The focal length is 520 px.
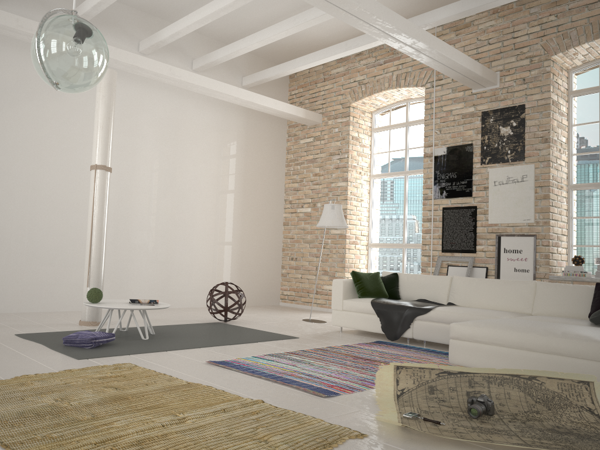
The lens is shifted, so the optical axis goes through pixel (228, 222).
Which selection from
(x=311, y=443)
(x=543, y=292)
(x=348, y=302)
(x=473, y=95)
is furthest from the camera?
(x=473, y=95)

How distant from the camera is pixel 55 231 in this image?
744 cm

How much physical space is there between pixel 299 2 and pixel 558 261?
5.16 m

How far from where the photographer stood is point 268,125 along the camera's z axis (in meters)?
10.2

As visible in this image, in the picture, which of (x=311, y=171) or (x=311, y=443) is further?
(x=311, y=171)

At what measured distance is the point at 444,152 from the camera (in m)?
7.91

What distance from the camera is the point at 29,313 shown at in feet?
23.2

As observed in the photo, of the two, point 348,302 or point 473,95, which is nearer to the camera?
point 348,302

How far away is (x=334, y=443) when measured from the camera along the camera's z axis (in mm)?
2507

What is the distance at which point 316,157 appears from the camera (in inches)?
389

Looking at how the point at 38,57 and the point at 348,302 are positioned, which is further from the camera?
the point at 348,302

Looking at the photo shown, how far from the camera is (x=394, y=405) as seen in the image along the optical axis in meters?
3.25

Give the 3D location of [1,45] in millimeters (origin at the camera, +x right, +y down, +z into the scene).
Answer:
(-3043, -2369, 7018)

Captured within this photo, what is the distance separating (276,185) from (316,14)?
3964 millimetres

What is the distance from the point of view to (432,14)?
689cm

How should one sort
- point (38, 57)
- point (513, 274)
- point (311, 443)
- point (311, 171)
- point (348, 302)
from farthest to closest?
point (311, 171) → point (513, 274) → point (348, 302) → point (38, 57) → point (311, 443)

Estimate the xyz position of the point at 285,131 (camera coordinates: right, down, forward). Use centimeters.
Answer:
(115, -183, 1051)

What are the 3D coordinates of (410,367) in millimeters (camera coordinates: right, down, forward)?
(1239, 983, 3548)

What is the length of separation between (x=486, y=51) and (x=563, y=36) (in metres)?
1.00

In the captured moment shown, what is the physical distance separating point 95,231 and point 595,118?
6.76 m

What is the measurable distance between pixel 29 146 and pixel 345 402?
5697mm

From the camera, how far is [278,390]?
3.51 metres

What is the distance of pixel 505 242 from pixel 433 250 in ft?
3.50
